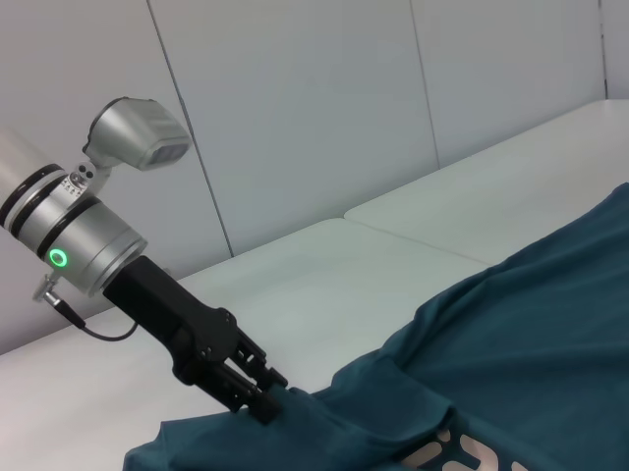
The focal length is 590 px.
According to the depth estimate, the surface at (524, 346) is 47.6 centimeters from the camera.
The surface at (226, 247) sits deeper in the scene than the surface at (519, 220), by 17.6 centimeters.
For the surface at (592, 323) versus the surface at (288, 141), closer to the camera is the surface at (592, 323).
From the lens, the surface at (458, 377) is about 46.0 centimeters away.
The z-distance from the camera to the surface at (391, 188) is 100.8 centimeters.
